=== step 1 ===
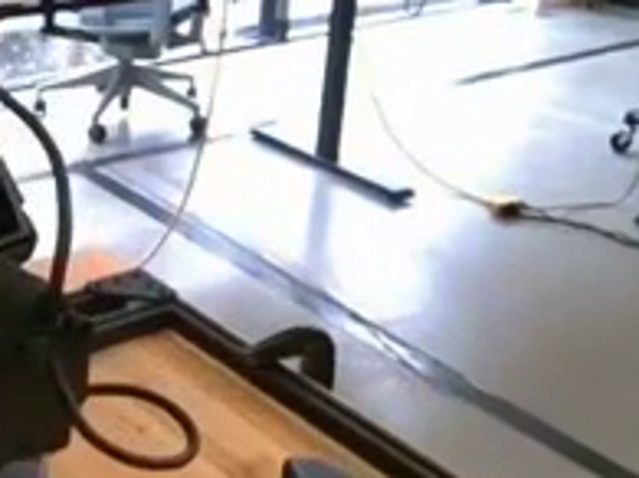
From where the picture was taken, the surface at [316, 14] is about 4.9 metres away.
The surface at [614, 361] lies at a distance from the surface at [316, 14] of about 2.6 metres.
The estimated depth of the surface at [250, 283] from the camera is 3.0 metres.
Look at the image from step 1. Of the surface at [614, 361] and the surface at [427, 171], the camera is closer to the surface at [614, 361].
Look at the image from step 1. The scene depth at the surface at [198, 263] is 3.1 metres.
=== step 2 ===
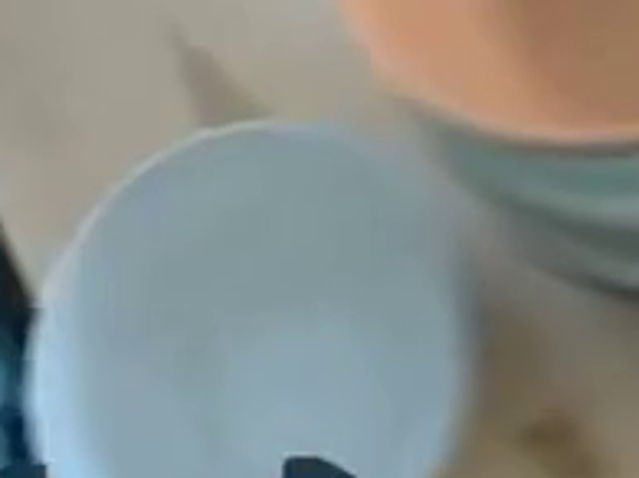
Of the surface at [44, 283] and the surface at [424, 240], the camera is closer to the surface at [424, 240].
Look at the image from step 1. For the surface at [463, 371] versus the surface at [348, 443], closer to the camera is the surface at [348, 443].
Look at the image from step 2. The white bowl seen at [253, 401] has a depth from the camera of 0.4 metres.
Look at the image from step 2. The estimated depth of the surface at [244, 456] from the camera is 0.4 metres.
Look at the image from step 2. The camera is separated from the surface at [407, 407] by 0.4 metres.
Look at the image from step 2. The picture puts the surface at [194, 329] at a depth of 0.4 metres.
